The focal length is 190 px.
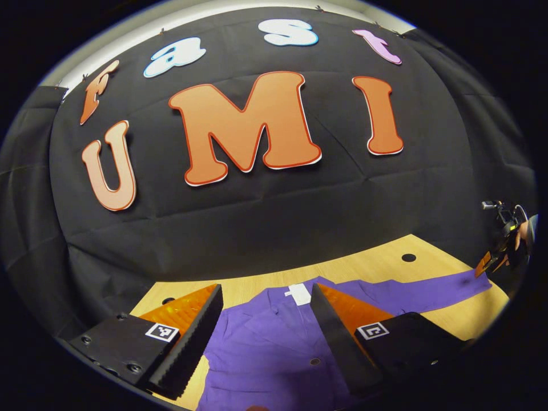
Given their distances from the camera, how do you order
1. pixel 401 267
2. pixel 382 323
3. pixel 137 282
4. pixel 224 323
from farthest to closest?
pixel 137 282
pixel 401 267
pixel 224 323
pixel 382 323

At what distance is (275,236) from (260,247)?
0.234 feet

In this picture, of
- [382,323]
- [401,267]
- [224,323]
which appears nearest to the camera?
[382,323]

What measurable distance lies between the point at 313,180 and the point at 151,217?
1.772ft

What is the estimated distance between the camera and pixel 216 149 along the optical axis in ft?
1.500

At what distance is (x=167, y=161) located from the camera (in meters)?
0.455

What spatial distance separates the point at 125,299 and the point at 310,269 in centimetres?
93.4

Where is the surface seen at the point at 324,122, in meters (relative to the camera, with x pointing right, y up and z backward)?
(0.145, 0.265, -0.453)

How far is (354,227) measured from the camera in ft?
1.971

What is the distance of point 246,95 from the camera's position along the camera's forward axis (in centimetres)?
41.1

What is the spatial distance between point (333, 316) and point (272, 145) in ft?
1.503

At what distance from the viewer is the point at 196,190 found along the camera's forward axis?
49.6 centimetres

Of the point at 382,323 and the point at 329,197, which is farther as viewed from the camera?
the point at 329,197

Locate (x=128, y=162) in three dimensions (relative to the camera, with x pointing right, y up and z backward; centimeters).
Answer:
(-45.8, 16.1, -43.0)

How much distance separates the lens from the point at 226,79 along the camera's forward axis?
1.284 ft

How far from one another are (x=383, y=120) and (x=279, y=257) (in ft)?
2.127

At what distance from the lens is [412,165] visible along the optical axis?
53.5 cm

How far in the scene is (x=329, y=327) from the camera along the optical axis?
90 mm

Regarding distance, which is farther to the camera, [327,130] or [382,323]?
[327,130]

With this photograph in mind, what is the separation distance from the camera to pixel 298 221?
572mm

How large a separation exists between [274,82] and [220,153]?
0.915 feet

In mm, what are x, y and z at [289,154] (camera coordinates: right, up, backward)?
(42, 157, -477)

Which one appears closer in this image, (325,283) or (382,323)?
(382,323)
